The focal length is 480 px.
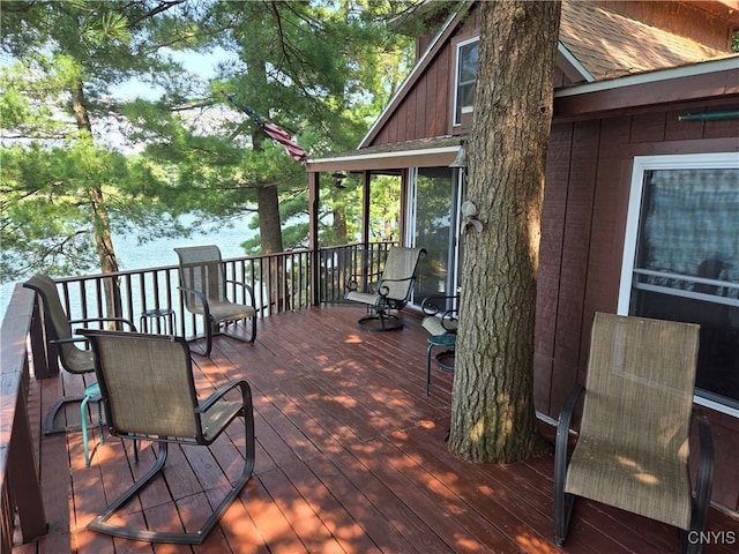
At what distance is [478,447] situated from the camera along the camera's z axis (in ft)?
9.60

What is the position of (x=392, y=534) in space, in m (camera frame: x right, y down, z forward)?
(0.11, 1.25, 2.31)

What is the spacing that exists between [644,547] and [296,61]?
21.5 ft

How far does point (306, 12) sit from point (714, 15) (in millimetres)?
6215

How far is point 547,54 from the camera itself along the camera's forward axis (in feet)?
8.68

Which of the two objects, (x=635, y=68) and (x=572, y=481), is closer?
(x=572, y=481)

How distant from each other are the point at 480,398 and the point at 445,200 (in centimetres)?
382

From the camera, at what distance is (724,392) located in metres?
2.64

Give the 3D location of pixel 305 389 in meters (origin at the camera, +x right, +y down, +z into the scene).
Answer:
(-0.54, 0.94, 3.98)

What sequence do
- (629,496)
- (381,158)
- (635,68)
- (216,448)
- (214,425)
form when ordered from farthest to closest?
(381,158)
(635,68)
(216,448)
(214,425)
(629,496)

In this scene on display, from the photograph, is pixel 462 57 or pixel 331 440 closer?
pixel 331 440

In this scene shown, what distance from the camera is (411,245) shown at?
694cm

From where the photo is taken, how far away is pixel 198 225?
1135 centimetres

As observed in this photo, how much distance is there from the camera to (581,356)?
10.9ft

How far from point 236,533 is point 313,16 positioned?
4.93 meters

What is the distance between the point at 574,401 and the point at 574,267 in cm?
118

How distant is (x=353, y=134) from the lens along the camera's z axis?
374 inches

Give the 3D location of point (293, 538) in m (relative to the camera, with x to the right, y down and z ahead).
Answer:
(-0.36, 1.26, 2.28)

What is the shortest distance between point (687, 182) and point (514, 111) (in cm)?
108

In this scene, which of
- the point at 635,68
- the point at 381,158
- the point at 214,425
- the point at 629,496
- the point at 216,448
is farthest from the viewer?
the point at 381,158

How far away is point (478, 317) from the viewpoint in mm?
2846

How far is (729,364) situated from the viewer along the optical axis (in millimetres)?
2625
